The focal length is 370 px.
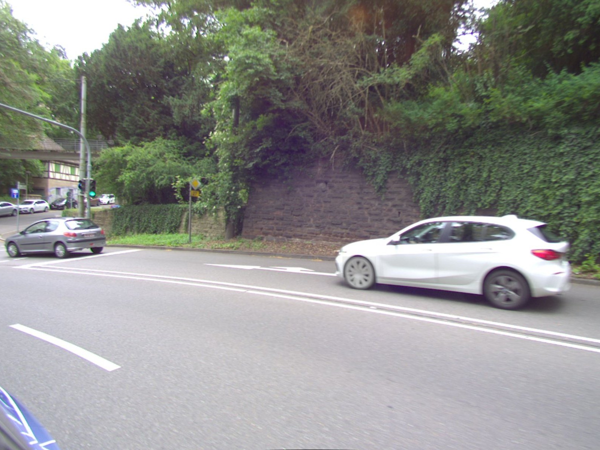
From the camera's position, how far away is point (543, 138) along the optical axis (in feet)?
30.6

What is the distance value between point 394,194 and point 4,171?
49.2m

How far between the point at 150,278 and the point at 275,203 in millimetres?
6746

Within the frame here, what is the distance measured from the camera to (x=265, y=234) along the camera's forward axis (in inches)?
598

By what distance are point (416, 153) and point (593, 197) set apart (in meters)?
4.78

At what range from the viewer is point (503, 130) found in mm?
10047

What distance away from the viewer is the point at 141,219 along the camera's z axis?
20409 millimetres

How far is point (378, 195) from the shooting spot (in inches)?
492

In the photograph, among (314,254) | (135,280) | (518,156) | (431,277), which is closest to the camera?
(431,277)

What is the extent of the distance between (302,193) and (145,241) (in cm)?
765

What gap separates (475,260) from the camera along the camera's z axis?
599 cm

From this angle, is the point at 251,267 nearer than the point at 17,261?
Yes

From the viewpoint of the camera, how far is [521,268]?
18.3ft

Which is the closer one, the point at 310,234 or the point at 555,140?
the point at 555,140

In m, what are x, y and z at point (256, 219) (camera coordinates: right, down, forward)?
(-1.76, -0.20, 15.36)

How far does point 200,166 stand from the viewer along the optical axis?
67.4ft

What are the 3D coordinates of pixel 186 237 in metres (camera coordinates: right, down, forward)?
(-5.10, 0.53, 17.11)

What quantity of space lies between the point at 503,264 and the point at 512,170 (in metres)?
5.19

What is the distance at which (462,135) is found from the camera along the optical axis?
10639 mm

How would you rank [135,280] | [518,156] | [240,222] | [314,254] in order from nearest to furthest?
[135,280] < [518,156] < [314,254] < [240,222]

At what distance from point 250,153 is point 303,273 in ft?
23.0

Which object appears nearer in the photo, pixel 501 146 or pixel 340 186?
pixel 501 146

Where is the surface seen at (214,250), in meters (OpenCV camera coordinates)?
(-3.23, 0.95, 14.32)
